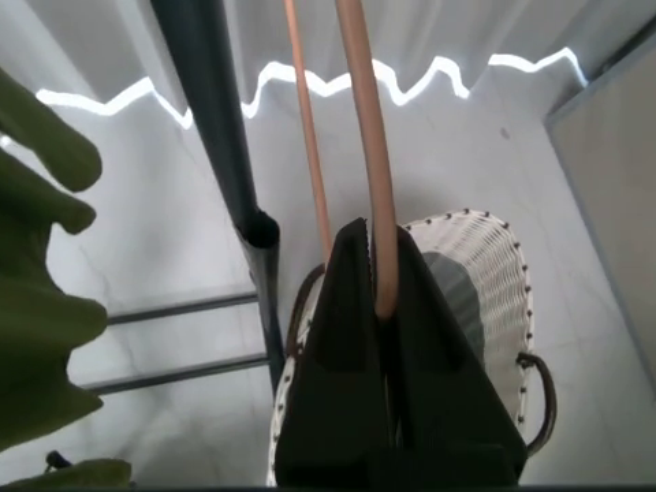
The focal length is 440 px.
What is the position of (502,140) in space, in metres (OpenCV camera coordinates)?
(0.502, -0.307, 1.266)

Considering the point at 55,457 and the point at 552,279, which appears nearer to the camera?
the point at 55,457

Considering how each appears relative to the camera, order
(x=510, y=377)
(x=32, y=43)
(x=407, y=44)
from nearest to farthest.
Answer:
1. (x=510, y=377)
2. (x=32, y=43)
3. (x=407, y=44)

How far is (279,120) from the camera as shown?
3.861 feet

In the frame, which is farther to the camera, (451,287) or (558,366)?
(558,366)

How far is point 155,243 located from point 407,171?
0.672 meters

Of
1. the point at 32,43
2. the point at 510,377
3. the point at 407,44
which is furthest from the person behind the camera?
the point at 407,44

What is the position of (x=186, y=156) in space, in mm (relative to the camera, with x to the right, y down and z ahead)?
(-358, -228, 1122)

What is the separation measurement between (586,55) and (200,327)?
1.312 m

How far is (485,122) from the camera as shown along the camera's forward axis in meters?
1.273

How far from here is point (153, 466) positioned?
93.3cm

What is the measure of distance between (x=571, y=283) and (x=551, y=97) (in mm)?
573

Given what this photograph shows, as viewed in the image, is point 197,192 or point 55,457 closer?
point 55,457

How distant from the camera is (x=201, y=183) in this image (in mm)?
1111

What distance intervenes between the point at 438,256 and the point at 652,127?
653 mm

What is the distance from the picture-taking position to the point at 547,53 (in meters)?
1.260

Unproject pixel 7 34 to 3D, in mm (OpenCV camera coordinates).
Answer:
(-616, -406, 847)

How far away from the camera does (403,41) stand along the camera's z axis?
1.059 metres

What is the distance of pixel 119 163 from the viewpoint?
3.558 feet

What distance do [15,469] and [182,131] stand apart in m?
0.832

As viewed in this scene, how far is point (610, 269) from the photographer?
1.170m

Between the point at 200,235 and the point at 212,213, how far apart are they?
63mm

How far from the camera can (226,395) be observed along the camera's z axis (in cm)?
98.3
